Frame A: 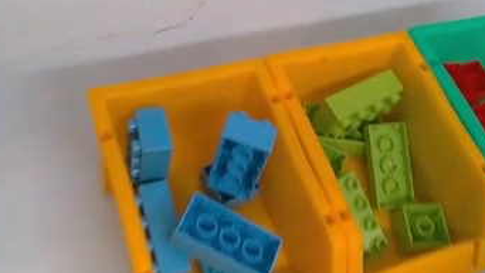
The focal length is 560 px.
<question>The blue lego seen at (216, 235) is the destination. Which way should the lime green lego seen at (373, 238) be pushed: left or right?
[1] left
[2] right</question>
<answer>1</answer>
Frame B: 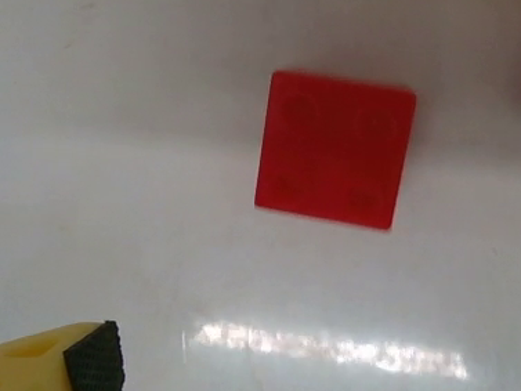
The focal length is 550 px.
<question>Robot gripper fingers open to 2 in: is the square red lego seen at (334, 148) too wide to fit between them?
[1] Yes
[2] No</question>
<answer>2</answer>
